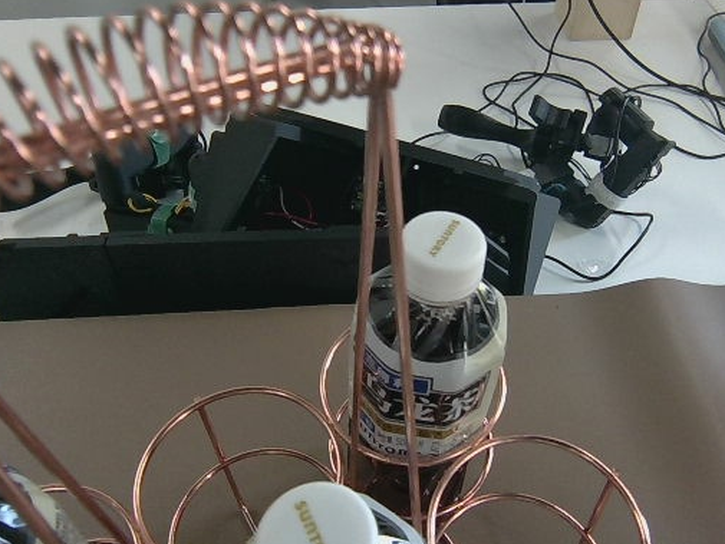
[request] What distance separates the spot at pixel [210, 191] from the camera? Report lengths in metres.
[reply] 0.539
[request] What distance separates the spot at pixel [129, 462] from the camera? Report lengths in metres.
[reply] 0.413
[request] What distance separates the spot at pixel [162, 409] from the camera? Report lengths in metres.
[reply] 0.437
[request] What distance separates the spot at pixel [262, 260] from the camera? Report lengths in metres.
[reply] 0.489
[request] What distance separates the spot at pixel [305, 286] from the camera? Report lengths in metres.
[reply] 0.508
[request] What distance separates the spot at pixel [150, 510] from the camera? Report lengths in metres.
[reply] 0.393
